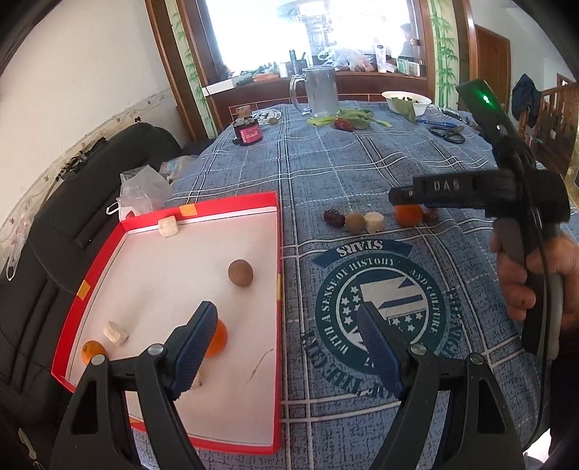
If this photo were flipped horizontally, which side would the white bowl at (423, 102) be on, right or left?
left
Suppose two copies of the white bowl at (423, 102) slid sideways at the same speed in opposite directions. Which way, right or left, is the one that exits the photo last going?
left
